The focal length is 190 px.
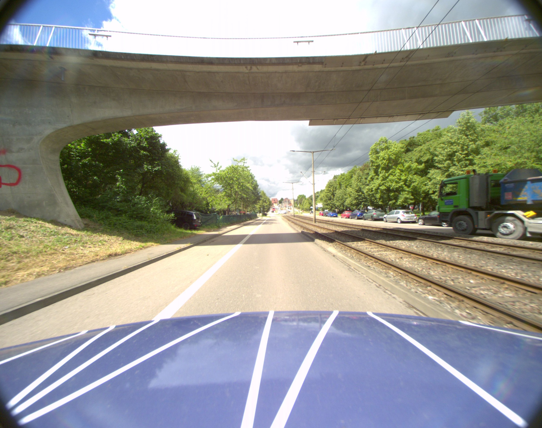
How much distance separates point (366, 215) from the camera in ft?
91.1

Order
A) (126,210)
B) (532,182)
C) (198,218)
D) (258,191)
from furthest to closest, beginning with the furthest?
(258,191) > (198,218) > (126,210) > (532,182)

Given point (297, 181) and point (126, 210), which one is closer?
point (126, 210)

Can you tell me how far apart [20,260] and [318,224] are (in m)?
20.8

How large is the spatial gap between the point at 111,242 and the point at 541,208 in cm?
1790

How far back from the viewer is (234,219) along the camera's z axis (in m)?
27.9

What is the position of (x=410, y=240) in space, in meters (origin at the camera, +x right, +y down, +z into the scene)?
(6.74, 1.19, 9.26)

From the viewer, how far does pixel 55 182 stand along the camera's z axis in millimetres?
9041

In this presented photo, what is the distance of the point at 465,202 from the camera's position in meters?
9.42

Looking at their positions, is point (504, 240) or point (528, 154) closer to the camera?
point (504, 240)

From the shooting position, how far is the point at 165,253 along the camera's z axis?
8042 mm

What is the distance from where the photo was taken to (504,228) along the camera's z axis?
8169mm

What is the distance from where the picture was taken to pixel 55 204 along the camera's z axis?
8.80 m

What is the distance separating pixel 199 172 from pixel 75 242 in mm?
46002

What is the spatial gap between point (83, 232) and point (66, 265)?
4209 mm

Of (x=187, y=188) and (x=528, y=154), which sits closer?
(x=528, y=154)

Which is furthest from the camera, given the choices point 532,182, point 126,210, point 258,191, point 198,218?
point 258,191

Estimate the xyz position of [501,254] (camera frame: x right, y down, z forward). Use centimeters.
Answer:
(769, 128, 638)

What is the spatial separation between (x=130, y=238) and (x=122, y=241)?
0.72 metres

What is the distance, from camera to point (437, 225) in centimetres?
1633

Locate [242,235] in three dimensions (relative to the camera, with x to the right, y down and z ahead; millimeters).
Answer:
(-2369, 1517, 15029)

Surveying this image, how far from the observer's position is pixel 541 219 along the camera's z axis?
7.00 m

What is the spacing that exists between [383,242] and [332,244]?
240 centimetres
